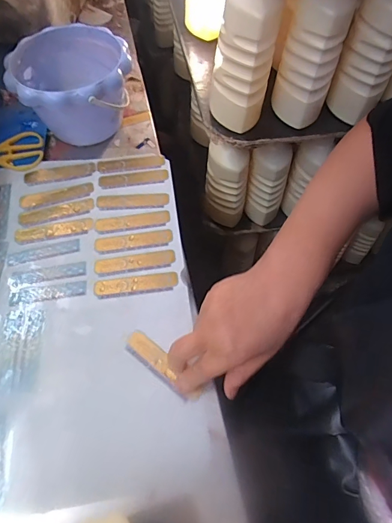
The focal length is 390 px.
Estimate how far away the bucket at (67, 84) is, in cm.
55.4
